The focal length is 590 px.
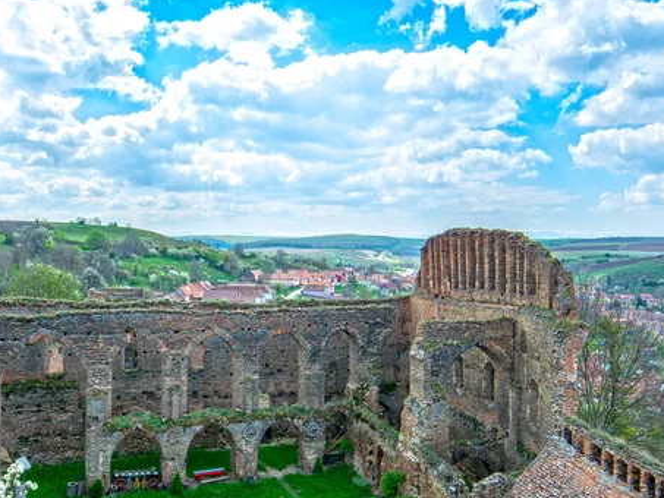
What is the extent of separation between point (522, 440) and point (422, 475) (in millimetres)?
6006

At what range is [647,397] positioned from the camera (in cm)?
3802

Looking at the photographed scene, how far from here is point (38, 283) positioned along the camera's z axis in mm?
50114

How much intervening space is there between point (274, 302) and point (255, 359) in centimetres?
369

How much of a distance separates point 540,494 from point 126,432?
651 inches

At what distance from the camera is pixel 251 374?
28106 mm

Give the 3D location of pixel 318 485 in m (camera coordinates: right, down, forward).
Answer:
(-0.60, 10.47, 26.16)

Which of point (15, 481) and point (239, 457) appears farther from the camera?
point (239, 457)

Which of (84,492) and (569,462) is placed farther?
(84,492)

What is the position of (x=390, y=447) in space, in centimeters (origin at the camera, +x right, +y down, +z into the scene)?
(241, 828, 2483)

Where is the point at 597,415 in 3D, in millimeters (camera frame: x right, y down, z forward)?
(14262, 8997, 32928)

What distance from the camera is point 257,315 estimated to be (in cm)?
2878

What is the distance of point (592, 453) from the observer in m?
17.6

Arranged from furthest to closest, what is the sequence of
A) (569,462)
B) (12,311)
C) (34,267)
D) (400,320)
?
(34,267), (400,320), (12,311), (569,462)

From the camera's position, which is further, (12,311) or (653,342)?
(653,342)

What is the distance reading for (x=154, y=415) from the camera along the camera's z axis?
25838 millimetres

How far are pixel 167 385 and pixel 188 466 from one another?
14.5 feet

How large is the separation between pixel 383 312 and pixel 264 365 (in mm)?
7313

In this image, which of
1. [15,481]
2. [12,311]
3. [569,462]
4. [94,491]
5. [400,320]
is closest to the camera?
[15,481]

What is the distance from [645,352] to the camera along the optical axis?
35.5 m

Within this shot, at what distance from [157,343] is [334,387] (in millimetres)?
11792

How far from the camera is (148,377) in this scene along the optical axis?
29556 millimetres

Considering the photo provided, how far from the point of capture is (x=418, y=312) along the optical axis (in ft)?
110
